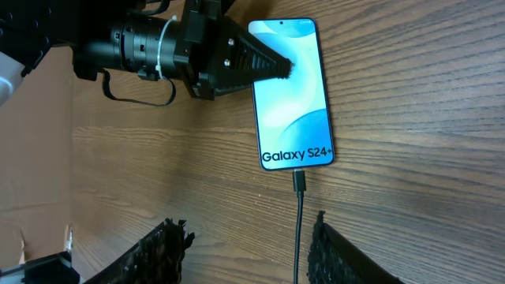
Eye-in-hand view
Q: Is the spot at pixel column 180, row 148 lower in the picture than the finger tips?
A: No.
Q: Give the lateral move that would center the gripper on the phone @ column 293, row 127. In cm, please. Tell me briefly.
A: 4.3 cm right to line up with the phone.
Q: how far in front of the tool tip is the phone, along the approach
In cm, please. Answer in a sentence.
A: It's 17.2 cm.
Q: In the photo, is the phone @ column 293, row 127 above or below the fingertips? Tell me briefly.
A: In the photo, the phone @ column 293, row 127 is above the fingertips.
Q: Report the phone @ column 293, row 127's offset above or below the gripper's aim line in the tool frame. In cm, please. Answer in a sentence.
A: It's 2.5 cm down.
